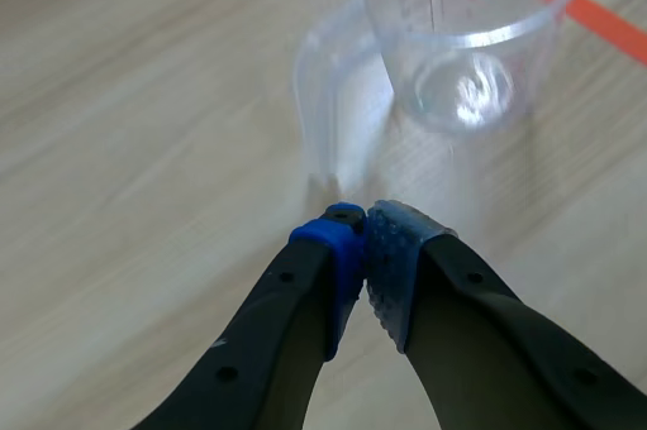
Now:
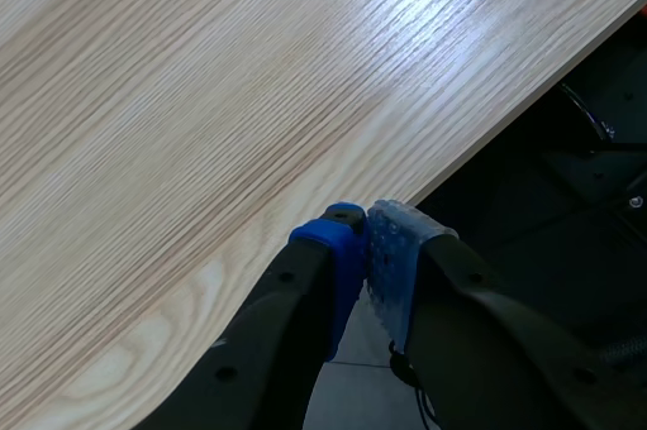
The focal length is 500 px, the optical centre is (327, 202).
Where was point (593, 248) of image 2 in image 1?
out of view
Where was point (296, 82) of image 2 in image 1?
out of view
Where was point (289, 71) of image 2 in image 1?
out of view
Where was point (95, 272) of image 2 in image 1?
out of view
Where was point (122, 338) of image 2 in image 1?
out of view
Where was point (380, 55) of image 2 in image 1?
out of view
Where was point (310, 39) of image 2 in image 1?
hidden
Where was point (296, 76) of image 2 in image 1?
out of view
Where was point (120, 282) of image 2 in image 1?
out of view
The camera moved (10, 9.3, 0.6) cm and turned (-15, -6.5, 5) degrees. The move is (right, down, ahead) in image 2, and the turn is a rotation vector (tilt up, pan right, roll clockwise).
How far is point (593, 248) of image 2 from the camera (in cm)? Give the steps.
In image 1: out of view, so can't triangulate
Depth by eye ≈ 37.3 cm
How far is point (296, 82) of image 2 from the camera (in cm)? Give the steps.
In image 1: out of view, so can't triangulate
Depth by eye ≈ 21.4 cm
